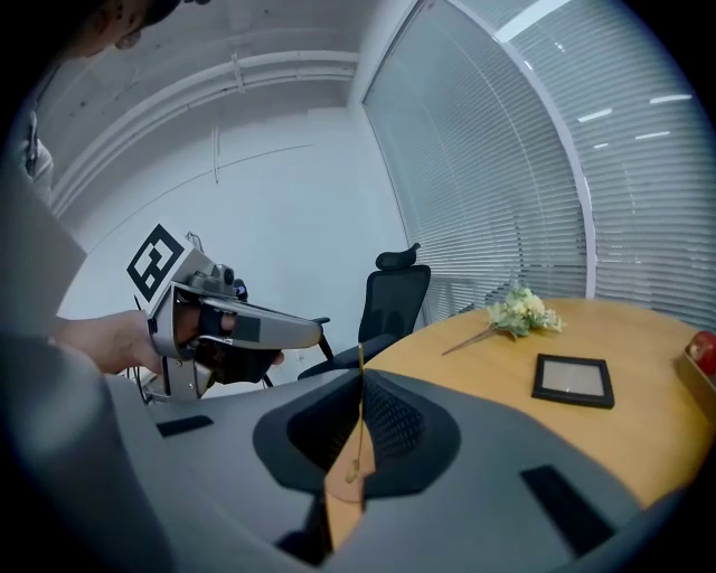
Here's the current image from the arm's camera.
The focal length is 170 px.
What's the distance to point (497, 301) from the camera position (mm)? In camera coordinates, point (497, 301) has a depth of 705mm.
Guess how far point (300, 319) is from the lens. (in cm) Point (300, 319) appears at a camera distance of 14.2cm.
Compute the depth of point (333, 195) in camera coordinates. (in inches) The depth of point (333, 195) is 49.5in.
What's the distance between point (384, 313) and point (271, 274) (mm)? The estimated distance from point (271, 274) to point (384, 313) is 892mm.
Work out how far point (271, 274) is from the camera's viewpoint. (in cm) Measured from the camera, point (271, 274) is 120.7cm away.
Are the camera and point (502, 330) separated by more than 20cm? Yes
